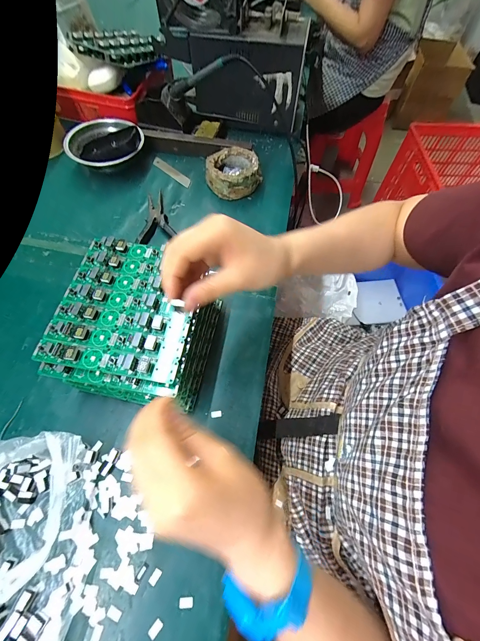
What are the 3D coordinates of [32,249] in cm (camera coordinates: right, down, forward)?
(-30.6, -10.4, 40.6)

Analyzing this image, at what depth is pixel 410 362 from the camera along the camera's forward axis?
234mm

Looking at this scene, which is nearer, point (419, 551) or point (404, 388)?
point (419, 551)

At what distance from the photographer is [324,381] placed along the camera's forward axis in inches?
15.42

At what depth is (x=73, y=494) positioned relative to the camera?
27.6 centimetres

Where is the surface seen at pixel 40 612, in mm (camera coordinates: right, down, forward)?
(-170, 248, 235)

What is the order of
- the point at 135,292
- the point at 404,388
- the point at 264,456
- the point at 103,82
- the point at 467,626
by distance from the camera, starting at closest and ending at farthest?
the point at 467,626, the point at 404,388, the point at 135,292, the point at 264,456, the point at 103,82

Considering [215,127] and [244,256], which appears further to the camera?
[215,127]

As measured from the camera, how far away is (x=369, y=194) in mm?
1581

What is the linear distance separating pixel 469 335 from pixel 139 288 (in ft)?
0.953

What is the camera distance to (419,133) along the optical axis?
1.111 metres

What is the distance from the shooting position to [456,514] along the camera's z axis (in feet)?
0.526

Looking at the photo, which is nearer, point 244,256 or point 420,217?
point 244,256

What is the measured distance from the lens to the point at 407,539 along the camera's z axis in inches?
6.95

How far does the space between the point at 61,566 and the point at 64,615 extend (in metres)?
0.035

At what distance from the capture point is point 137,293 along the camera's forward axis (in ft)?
0.945

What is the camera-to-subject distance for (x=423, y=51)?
1402 mm

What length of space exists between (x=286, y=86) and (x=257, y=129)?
83 mm

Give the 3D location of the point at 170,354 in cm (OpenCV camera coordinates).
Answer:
(-6.5, 3.2, 25.9)

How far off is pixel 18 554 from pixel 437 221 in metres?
0.510

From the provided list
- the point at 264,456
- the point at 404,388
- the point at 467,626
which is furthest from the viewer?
the point at 264,456

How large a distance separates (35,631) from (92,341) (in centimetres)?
24.0

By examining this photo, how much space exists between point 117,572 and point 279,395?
0.276m
